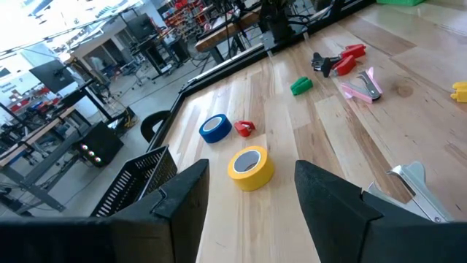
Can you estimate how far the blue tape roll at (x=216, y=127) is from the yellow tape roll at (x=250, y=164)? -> It's about 6 inches.
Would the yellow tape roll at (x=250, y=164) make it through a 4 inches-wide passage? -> Yes.
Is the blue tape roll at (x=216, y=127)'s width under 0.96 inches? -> No.
